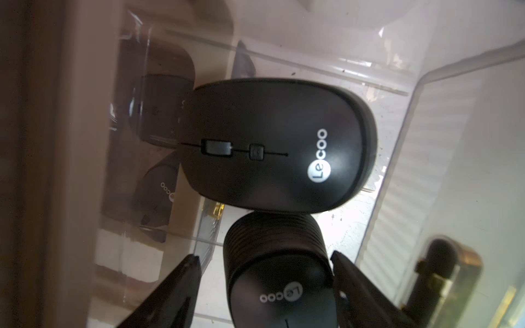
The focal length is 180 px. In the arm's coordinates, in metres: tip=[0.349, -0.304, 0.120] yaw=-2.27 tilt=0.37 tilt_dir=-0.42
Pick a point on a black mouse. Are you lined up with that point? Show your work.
Black mouse: at (278, 286)
Going straight down, the gripper lands at: (263, 264)
Offset right in the picture ~ 0.008 m
Offset up in the picture ~ -0.006 m
Picture right, in the arm's axes = (cos(yaw), sin(yaw)) = (cos(-2.27), sin(-2.27)) = (-0.644, -0.765)
Picture up, in the arm's axes = (-sin(yaw), cos(yaw)) = (0.765, -0.644)
Move = offset right * picture right + offset up * picture up = 0.008 * (-0.644, -0.765) + (-0.006) * (0.765, -0.644) = (-0.010, -0.002) m
Goal = tip + move = (0.349, -0.304) + (-0.010, -0.002) = (0.339, -0.306) m
Length of the move = sqrt((-0.010)**2 + (-0.002)**2) = 0.010 m
Lined up (within 0.02 m)? 0.010 < 0.02, so yes
